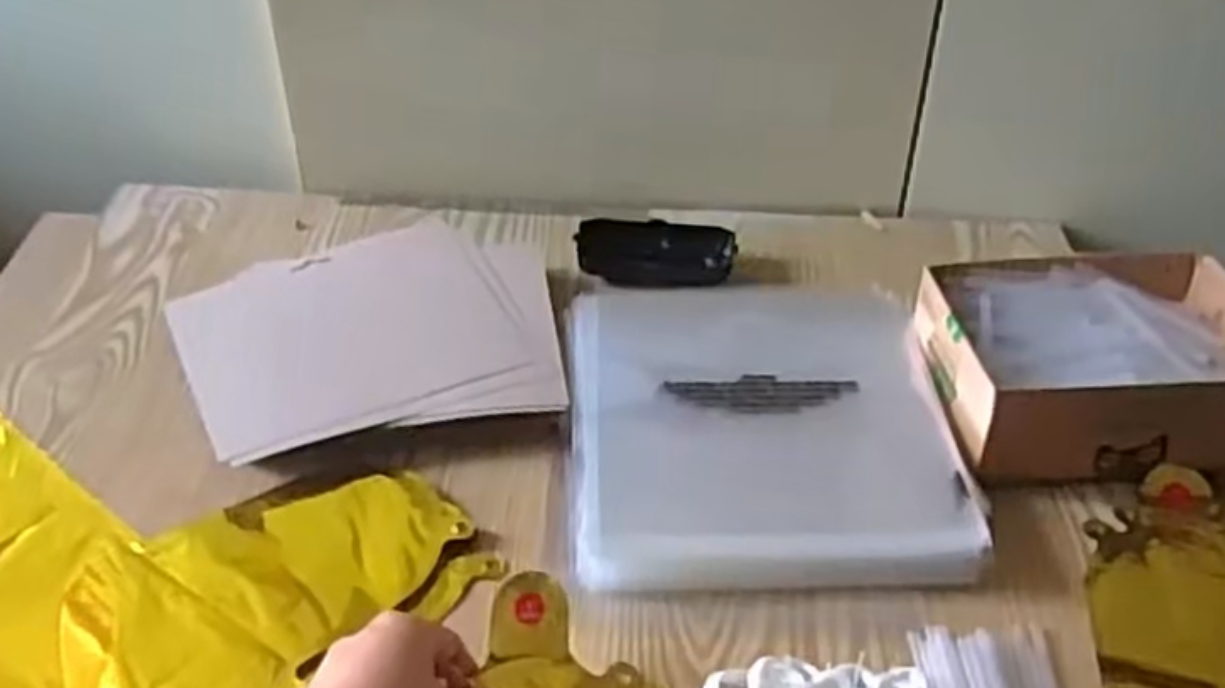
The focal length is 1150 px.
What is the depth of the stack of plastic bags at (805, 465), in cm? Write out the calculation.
Opposite edges: (568, 513), (984, 513)
Actual size ~ 24.2 cm
Size in the image = 984 - 568 = 416 px
Distance = focal length * actual size / size in the image = 1150 * 24.2 / 416 = 66.9 cm
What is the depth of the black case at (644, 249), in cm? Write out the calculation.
Opposite edges: (575, 249), (738, 252)
Actual size ~ 11.3 cm
Size in the image = sqrt((738 - 575)**2 + (252 - 249)**2) = 163 px
Distance = focal length * actual size / size in the image = 1150 * 11.3 / 163 = 79.7 cm
